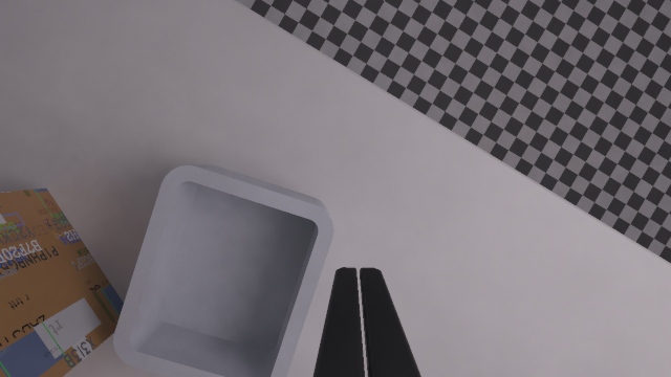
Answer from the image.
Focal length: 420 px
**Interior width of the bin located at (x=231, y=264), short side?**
83 millimeters

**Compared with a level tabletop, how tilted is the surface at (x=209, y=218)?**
0 deg

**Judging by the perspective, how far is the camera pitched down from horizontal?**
85 deg

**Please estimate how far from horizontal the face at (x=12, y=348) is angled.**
90 deg

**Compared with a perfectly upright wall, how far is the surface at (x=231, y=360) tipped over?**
0 deg

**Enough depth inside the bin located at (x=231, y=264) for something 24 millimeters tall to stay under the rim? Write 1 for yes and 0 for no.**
1

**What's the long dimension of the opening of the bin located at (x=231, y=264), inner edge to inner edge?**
103 millimeters

